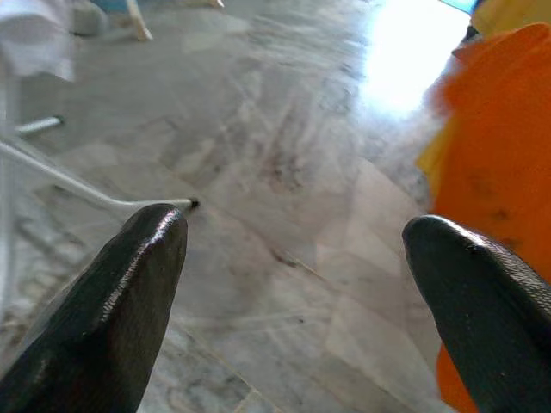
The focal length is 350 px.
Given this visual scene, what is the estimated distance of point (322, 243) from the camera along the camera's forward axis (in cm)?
92.5

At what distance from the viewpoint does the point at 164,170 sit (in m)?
0.98

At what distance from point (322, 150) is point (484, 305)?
110.7 centimetres

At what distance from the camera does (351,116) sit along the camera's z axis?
4.239ft

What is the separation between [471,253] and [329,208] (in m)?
0.93

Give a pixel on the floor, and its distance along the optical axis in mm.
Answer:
(284, 172), 1056 mm

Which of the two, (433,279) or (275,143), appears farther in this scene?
(275,143)

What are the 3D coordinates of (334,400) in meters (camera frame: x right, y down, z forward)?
(0.112, 0.402, 0.709)

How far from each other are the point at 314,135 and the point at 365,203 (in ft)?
1.02

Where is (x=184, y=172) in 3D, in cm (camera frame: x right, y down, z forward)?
(-27.1, -9.3, 98.7)

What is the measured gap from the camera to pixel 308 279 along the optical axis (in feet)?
2.83

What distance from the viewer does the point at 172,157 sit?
1.01 m

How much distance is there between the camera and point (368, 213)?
1017mm

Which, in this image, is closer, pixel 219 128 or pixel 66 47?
pixel 66 47

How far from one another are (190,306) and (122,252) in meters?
0.76

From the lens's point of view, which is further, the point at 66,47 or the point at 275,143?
the point at 275,143

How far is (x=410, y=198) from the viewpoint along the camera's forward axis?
1.09 m

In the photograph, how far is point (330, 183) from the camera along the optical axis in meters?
1.06
